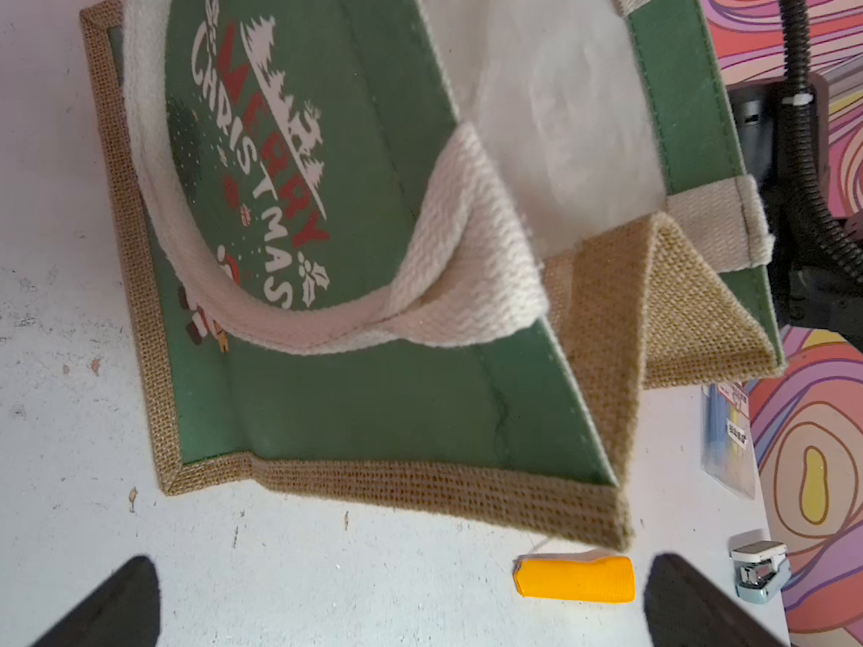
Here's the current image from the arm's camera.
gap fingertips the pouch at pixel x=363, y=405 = 6.2 cm
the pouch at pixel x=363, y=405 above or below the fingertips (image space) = above
